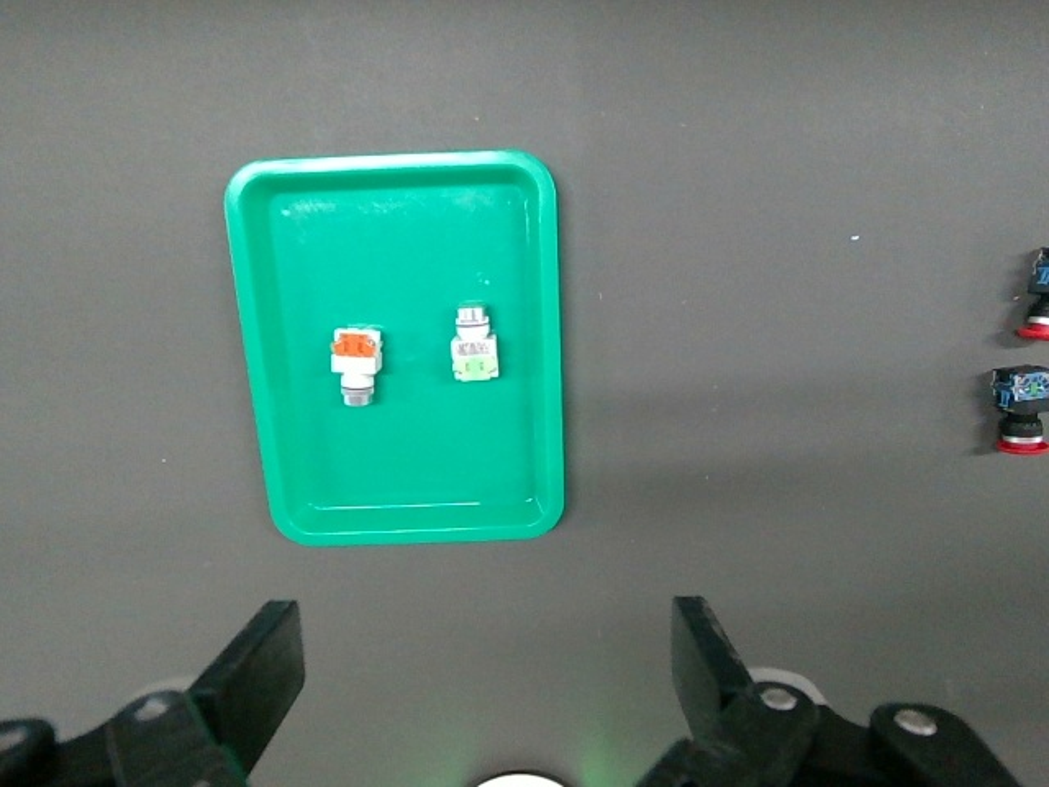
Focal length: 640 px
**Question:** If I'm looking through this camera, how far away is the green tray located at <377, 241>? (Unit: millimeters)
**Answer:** 536 millimeters.

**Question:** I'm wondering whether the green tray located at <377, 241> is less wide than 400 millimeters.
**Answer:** Yes.

